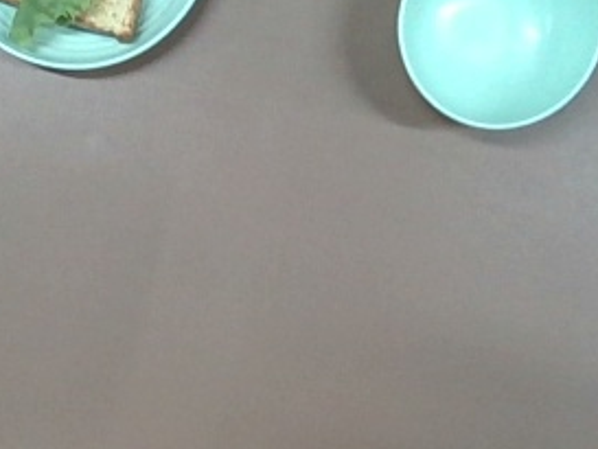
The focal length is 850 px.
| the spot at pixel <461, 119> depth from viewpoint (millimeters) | 607 |
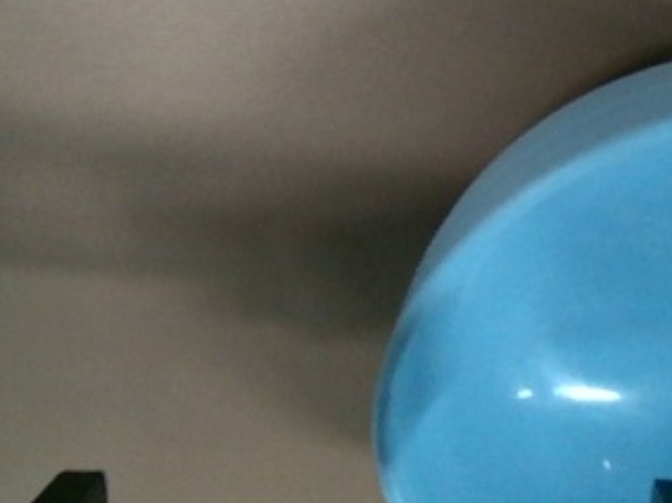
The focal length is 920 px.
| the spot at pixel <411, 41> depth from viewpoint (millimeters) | 175 |
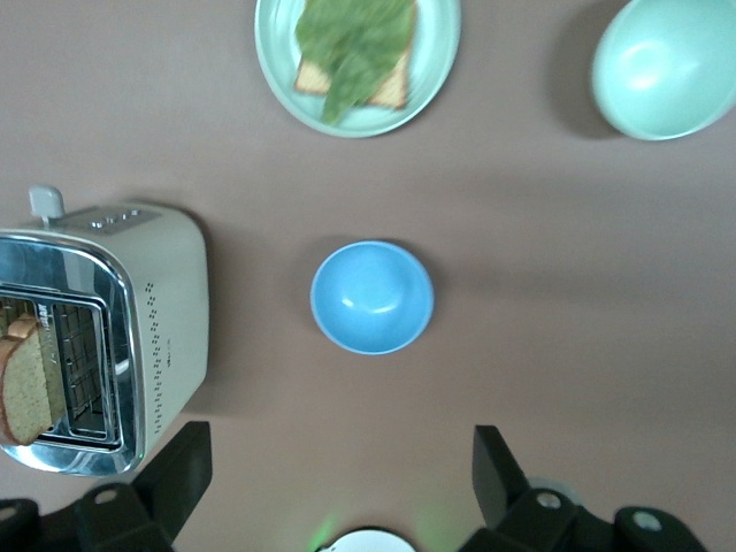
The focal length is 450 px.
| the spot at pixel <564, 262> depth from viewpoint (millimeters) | 524 |
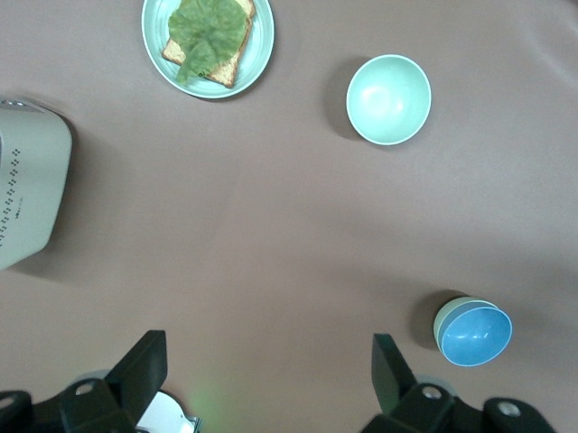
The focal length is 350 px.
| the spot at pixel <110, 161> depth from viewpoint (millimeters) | 589 |
